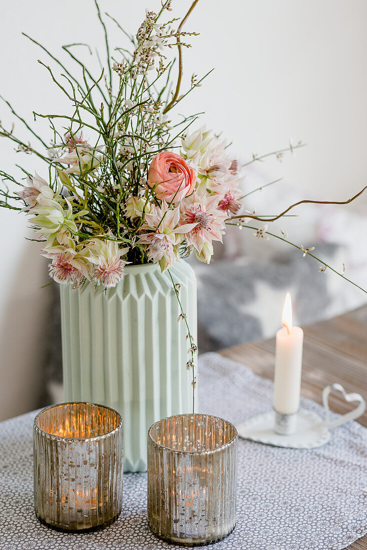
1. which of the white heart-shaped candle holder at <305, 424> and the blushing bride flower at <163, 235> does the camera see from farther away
The white heart-shaped candle holder.
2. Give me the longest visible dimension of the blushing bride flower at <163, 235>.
2.5 in.
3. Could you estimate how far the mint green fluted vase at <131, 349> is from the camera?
32.4 in.
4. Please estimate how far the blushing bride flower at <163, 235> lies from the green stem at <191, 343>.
4.6 in.
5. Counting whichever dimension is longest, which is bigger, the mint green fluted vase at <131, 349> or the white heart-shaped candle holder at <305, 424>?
The mint green fluted vase.
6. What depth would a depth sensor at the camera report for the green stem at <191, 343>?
31.9 in.
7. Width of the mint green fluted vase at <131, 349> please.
4.8 in.
